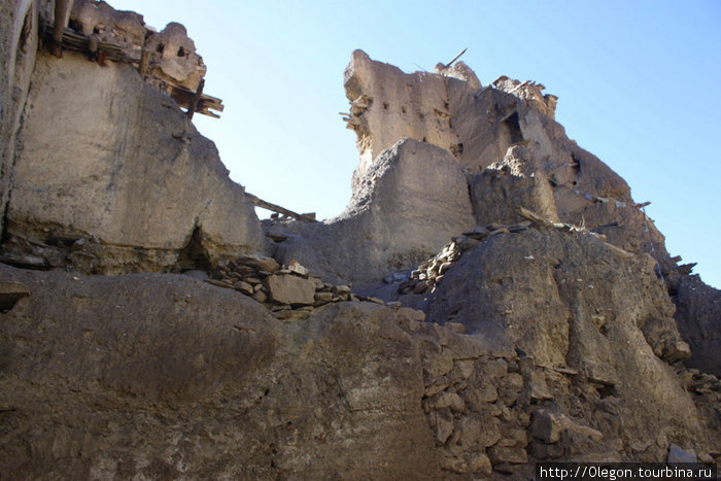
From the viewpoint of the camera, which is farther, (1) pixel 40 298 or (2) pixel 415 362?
(2) pixel 415 362

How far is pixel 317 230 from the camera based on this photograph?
8.61 m

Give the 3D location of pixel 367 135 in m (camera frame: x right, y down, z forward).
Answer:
(0.19, -3.03, 16.61)

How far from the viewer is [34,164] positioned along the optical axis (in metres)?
6.03

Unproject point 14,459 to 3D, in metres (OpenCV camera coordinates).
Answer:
(-1.88, 1.19, 3.13)

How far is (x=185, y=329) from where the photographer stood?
391cm

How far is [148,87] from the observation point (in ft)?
23.9

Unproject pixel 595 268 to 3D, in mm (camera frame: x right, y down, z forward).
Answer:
(2609, 308, 6375)

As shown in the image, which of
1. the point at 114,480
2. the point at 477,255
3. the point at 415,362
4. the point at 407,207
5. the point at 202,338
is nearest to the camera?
the point at 114,480

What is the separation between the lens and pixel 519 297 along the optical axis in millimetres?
5863

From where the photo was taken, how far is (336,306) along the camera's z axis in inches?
185

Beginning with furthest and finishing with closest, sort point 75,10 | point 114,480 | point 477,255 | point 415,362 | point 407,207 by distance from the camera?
1. point 75,10
2. point 407,207
3. point 477,255
4. point 415,362
5. point 114,480

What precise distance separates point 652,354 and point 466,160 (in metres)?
12.0

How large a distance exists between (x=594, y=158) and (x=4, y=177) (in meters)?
14.5

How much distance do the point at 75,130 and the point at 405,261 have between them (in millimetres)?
4925

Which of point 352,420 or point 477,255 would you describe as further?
point 477,255

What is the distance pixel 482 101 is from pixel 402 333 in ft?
46.8

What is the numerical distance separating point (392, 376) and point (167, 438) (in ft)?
5.68

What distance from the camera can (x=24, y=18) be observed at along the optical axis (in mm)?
5344

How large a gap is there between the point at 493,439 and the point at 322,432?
154 centimetres

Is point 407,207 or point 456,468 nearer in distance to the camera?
point 456,468

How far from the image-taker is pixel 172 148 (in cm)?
695

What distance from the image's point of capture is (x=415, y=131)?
17.4 meters
